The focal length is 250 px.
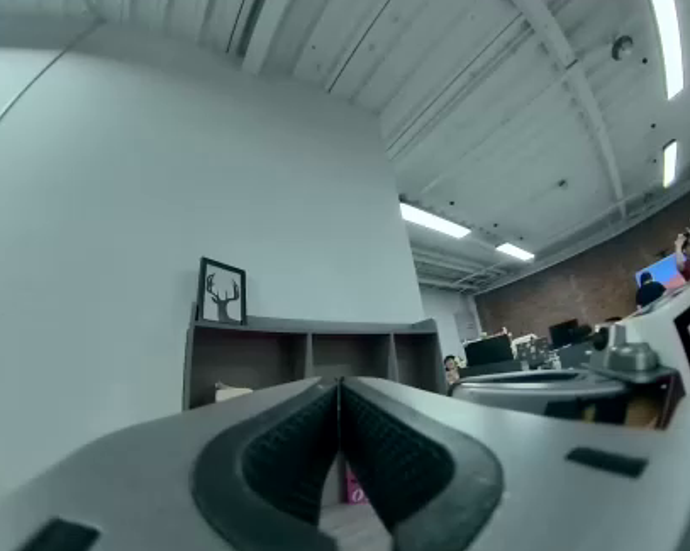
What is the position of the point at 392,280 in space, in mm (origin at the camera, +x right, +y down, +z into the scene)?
(218, 25, 1168)

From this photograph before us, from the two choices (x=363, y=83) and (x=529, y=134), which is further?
(x=529, y=134)

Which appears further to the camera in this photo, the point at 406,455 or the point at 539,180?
the point at 539,180

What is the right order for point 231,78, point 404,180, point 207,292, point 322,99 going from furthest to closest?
1. point 404,180
2. point 322,99
3. point 231,78
4. point 207,292

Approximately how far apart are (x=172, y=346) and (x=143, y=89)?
1120 millimetres

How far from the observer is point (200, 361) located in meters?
0.63

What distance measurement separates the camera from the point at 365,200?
49.83 inches

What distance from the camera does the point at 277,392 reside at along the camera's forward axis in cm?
9.6

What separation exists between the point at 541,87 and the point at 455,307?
4.12m

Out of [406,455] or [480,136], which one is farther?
[480,136]

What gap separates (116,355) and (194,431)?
0.74 m

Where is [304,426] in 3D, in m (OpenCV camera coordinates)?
(-0.014, 0.055, 0.086)

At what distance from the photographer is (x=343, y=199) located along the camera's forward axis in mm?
1185

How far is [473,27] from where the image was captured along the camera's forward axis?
108.1 cm

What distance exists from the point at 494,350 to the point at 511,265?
9.755 feet

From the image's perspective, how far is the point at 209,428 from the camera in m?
0.06

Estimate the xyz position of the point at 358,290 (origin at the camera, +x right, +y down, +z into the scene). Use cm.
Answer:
(5.5, 6.3, 103.8)

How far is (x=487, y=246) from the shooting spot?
3859 millimetres

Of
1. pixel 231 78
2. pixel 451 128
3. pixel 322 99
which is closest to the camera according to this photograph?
pixel 231 78

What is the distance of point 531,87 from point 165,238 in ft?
8.39

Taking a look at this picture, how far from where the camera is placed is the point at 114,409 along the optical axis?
1.565 feet

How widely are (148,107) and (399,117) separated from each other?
1681 mm

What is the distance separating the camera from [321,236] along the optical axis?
40.59 inches
